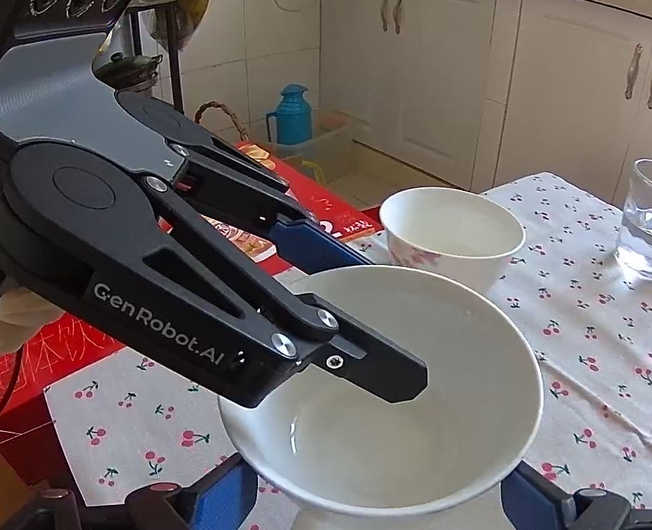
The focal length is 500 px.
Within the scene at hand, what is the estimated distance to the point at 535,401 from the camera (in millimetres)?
132

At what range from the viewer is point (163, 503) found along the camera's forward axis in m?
0.082

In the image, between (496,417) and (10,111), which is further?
(496,417)

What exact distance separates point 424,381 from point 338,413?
0.038 metres

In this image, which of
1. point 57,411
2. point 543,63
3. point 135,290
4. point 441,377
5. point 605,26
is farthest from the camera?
point 543,63

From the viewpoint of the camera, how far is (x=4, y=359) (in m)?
0.371

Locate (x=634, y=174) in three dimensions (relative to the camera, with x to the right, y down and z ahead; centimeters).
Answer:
(27.3, -9.2, 38.8)

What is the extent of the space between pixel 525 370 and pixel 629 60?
1.163 meters

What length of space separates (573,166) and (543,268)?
944 mm

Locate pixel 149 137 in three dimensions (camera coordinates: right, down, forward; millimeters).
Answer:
(-61, -45, 163)

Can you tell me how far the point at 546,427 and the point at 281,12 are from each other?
1761 millimetres

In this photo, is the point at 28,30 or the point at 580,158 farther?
the point at 580,158

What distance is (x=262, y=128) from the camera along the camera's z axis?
1784 mm

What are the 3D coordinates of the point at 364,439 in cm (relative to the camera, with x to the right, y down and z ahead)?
(1.2, 5.7, 15.7)

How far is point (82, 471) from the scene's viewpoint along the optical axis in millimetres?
252

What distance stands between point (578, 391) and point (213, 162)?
27.0 cm

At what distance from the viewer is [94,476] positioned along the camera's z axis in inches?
9.89

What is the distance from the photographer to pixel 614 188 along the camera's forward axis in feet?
3.668

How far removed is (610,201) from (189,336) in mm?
1293

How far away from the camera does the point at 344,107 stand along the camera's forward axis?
1.885 metres

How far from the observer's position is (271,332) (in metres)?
0.113

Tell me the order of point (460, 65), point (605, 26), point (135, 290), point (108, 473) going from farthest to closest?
point (460, 65), point (605, 26), point (108, 473), point (135, 290)
